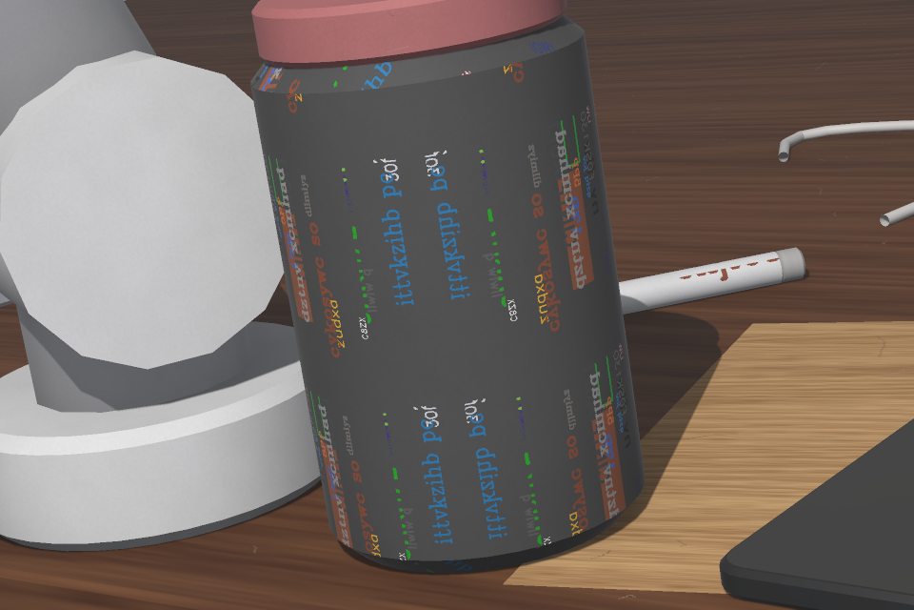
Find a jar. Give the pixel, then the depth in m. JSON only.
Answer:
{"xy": [449, 275], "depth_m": 0.528}

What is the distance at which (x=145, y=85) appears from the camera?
58.8 centimetres

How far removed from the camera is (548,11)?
0.534 m

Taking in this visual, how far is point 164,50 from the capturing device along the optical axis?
1658 millimetres

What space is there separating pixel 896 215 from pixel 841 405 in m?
0.209

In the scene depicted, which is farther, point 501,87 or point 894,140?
point 894,140

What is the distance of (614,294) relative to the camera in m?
0.561

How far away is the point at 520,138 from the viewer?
0.525 meters

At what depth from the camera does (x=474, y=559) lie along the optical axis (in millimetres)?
549

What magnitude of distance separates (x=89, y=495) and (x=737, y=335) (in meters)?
0.233

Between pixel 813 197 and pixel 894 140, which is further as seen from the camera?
pixel 894 140

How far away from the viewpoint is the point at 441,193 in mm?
522

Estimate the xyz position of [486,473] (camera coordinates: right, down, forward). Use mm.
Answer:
(7, 43, 541)

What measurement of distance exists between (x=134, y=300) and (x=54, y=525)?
70 millimetres

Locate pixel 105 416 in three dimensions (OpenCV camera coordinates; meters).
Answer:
(-0.102, 0.032, 0.618)

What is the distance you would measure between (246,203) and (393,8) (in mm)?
111

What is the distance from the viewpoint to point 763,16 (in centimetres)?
136.7

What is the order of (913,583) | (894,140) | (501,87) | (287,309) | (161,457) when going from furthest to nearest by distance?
(894,140) → (287,309) → (161,457) → (501,87) → (913,583)
